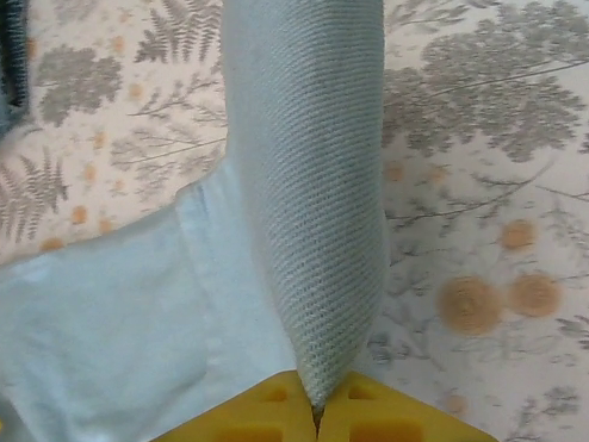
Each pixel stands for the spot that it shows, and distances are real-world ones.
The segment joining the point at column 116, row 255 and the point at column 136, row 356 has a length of 93 millimetres.
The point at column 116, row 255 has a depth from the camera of 429 millimetres.
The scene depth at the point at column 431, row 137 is 323 millimetres.
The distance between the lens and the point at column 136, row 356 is 413 millimetres.
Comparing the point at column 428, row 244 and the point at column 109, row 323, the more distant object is the point at column 109, row 323.
